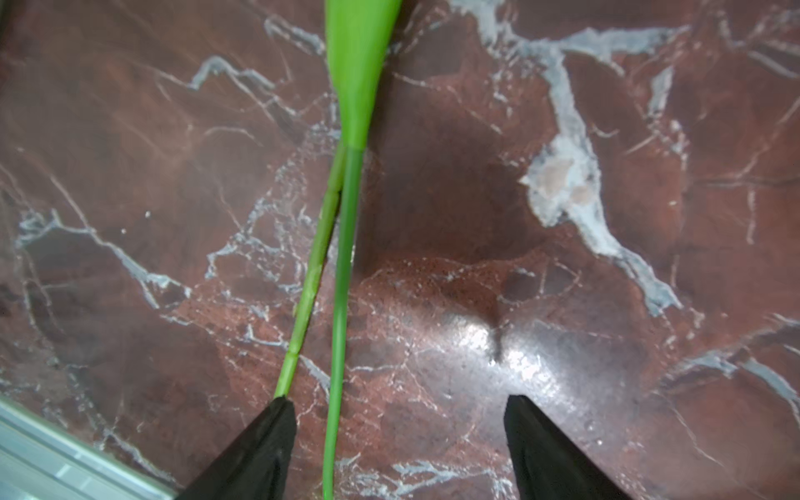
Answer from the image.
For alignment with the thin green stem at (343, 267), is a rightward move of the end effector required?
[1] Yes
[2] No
2
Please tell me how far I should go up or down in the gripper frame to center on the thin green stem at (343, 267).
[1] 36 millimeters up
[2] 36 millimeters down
1
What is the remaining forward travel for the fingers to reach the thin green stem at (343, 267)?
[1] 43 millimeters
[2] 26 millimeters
2
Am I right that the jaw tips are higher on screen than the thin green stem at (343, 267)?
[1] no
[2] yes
1
